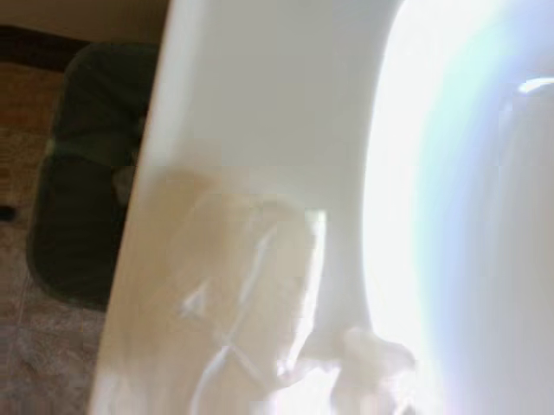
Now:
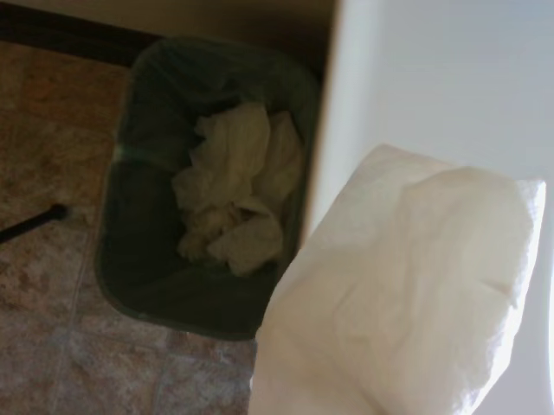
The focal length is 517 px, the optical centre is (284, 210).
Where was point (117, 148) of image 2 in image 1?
[49, 143]
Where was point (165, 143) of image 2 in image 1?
[102, 140]
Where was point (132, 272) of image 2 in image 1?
[67, 263]
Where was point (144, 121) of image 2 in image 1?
[78, 117]
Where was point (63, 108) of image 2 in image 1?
[12, 112]
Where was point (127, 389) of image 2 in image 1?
[76, 385]
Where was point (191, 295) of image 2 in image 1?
hidden
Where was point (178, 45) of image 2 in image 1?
[108, 45]
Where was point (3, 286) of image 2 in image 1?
out of view
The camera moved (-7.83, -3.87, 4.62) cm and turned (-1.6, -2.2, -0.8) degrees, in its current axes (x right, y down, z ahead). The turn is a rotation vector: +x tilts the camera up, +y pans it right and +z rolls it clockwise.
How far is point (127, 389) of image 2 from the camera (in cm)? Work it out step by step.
In image 1: (76, 385)
Lens distortion: small
Without the rotation = (76, 385) rotated by (1.6, 2.2, 0.8) degrees = (98, 364)
Disparity in x = 98 − 127 = -29 px
Pixels from centre = 98 − 284 = -186 px
Depth = (focal length × move right − pixels from centre × move ahead) / disparity = (517 × (-7.83) − (-186) × 4.62) / (-29) = (-4048.11 − (-859.32)) / (-29) = -3188.79 / (-29) = 110.0 cm
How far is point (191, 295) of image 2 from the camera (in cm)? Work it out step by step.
In image 1: hidden, so can't triangulate
Depth ≈ 77.9 cm
